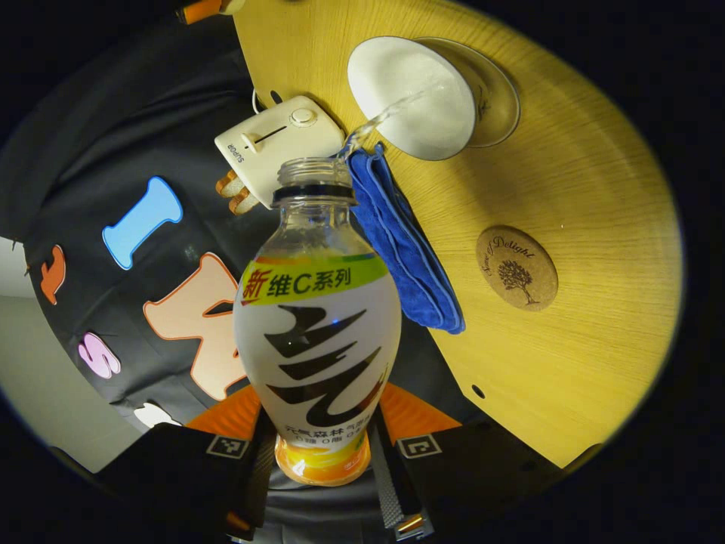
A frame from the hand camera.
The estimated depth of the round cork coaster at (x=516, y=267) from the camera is 9in.
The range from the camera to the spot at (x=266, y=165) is 11in.
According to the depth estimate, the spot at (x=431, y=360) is 29in from the camera.
